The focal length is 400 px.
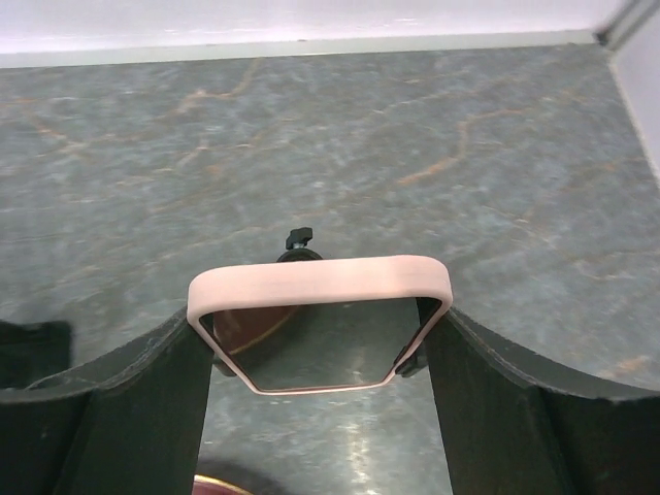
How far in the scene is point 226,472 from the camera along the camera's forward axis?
318mm

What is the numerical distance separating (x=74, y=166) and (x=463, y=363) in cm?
41.4

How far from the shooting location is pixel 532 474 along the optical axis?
7.1cm

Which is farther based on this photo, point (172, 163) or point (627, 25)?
point (627, 25)

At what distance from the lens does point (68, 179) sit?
382 millimetres

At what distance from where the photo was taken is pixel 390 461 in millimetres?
331

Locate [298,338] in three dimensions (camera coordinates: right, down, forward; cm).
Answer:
(-1.0, 3.0, 13.6)

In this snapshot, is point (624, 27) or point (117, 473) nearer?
point (117, 473)

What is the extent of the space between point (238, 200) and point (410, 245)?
17.2 centimetres

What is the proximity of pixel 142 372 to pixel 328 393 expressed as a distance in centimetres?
28.0

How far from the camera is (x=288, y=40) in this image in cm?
46.6

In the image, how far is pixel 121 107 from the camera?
0.411 metres

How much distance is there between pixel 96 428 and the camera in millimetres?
66

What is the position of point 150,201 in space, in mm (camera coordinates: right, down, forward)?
(-170, -45, 382)

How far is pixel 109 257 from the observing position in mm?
363

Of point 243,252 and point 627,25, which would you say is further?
point 627,25

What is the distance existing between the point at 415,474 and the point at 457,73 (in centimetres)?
41.6

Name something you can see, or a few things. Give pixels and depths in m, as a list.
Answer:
- phone [318,282]: 0.110 m
